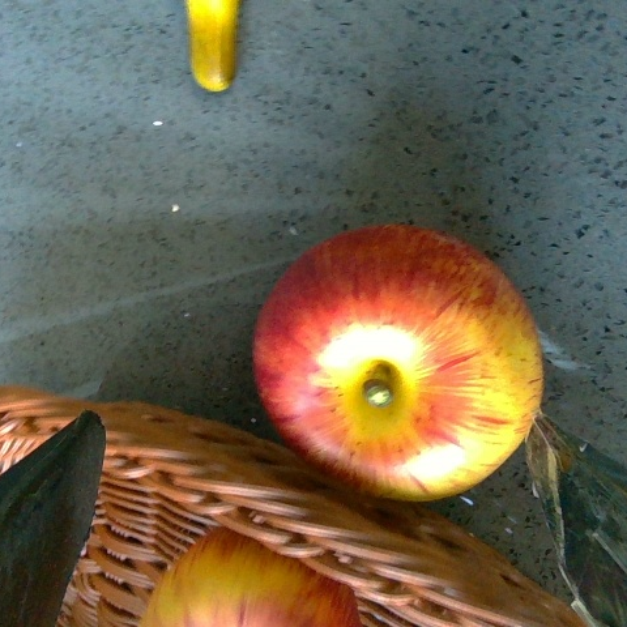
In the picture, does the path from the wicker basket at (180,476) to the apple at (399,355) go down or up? up
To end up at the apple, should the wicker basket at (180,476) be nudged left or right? right
